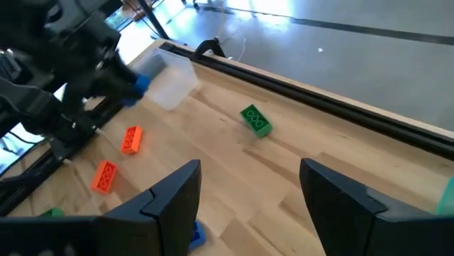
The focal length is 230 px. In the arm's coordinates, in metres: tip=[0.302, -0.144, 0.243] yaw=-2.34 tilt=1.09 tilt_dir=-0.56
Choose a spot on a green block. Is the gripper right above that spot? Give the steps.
Green block: at (254, 118)
Going straight down, the gripper lands: below the image
Error right in the image ~ -0.056 m
Error up in the image ~ 0.240 m
Image right, in the arm's axes = (cos(yaw), sin(yaw)) = (cos(-2.34), sin(-2.34)) = (-0.696, -0.718)
Image up, in the arm's axes = (-sin(yaw), cos(yaw)) = (0.718, -0.696)
Move = error right * image right + error up * image up = -0.056 * (-0.696, -0.718) + 0.240 * (0.718, -0.696) = (0.211, -0.127) m
Goal = tip + move = (0.302, -0.144) + (0.211, -0.127) = (0.513, -0.271) m
Distance to move = sqrt(0.211**2 + (-0.127)**2) = 0.246 m
Lined up (within 0.02 m)? 0.246 >= 0.02, so no
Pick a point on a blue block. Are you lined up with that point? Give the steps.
Blue block: at (197, 240)
Going straight down, the gripper lands: below the image
Error right in the image ~ -0.159 m
Error up in the image ~ 0.034 m
Image right, in the arm's axes = (cos(yaw), sin(yaw)) = (cos(-2.34), sin(-2.34)) = (-0.696, -0.718)
Image up, in the arm's axes = (-sin(yaw), cos(yaw)) = (0.718, -0.696)
Move = error right * image right + error up * image up = -0.159 * (-0.696, -0.718) + 0.034 * (0.718, -0.696) = (0.135, 0.090) m
Goal = tip + move = (0.302, -0.144) + (0.135, 0.090) = (0.437, -0.054) m
Distance to move = sqrt(0.135**2 + 0.090**2) = 0.162 m
Lined up (within 0.02 m)? 0.162 >= 0.02, so no
